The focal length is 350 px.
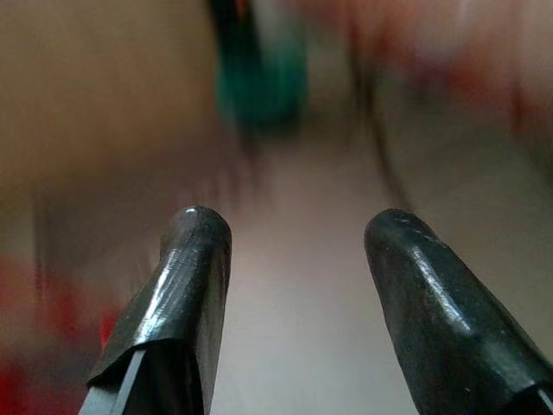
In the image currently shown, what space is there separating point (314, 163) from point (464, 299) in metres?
0.860

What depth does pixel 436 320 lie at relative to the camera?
0.063 metres

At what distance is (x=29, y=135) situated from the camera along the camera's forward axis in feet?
3.192

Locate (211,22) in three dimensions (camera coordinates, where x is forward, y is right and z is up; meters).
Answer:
(0.905, -0.174, 0.473)

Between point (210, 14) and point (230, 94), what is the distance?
0.753ft

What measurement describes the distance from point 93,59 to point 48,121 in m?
0.225

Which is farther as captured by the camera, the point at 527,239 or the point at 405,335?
the point at 527,239

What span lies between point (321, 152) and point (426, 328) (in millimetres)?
879

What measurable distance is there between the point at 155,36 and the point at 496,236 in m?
0.957

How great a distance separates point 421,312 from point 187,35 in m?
0.999

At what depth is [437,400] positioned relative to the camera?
0.215 ft

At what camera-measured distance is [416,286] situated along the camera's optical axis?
70mm

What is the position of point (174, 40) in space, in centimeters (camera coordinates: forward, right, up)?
(91.3, -27.0, 43.0)

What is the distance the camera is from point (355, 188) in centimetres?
85.3

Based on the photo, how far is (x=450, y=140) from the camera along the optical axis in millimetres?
901

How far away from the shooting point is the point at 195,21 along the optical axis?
0.890 m

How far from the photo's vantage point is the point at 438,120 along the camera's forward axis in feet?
3.064

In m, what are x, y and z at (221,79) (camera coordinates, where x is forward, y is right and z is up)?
(1.043, -0.169, 0.372)

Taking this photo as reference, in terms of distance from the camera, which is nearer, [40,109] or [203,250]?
[203,250]

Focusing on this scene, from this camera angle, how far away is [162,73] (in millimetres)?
971

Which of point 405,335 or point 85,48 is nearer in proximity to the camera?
point 405,335
